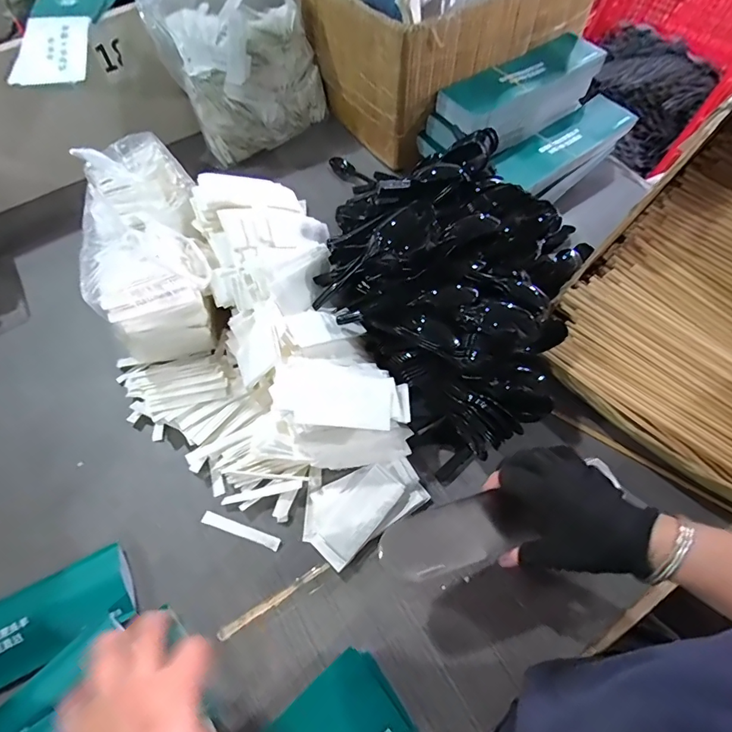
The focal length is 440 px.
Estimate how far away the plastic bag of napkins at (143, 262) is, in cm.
55.3
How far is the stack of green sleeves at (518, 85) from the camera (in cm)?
71.2
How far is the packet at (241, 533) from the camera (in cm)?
48.0
